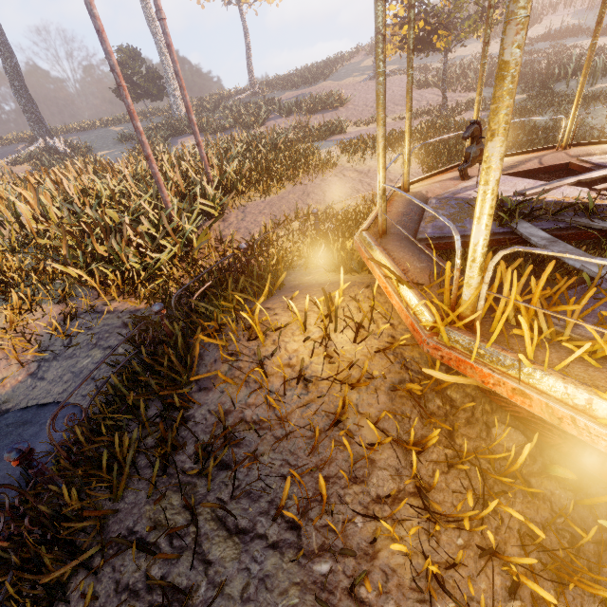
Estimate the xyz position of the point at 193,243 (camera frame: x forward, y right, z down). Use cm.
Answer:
(682, -246, -135)

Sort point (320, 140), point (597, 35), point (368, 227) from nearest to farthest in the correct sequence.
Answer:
point (368, 227) < point (597, 35) < point (320, 140)

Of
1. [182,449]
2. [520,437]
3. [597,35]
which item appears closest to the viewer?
[520,437]

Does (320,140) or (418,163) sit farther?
(320,140)

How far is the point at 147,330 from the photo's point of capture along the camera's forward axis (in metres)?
5.14

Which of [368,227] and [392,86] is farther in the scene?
[392,86]

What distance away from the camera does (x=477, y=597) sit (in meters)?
1.75

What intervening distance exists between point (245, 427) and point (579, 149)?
788 cm

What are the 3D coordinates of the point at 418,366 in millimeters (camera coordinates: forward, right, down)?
(2547, 967, 529)

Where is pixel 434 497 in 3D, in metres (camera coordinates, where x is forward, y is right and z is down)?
(2.09, 0.90, 1.33)

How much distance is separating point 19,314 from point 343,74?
39174 mm

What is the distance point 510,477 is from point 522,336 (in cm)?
101

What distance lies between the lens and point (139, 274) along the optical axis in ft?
20.7

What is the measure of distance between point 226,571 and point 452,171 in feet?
22.5

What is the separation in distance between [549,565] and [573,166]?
22.2 feet

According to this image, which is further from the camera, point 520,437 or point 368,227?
point 368,227

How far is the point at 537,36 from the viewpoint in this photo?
25.0 meters

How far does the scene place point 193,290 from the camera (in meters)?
5.39

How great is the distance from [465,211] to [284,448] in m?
3.88

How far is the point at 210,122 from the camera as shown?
24.3 m

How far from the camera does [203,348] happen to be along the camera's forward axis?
3.65 m

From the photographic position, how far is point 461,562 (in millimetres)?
1734

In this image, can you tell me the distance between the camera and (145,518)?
2.19m
